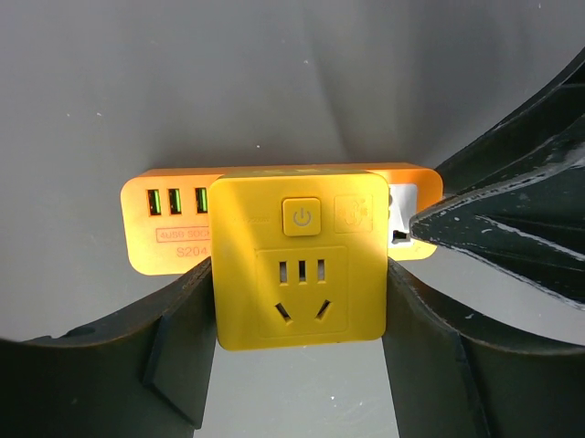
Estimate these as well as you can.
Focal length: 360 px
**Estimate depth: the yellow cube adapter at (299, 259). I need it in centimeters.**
11.6

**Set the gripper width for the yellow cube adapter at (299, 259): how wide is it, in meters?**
0.057

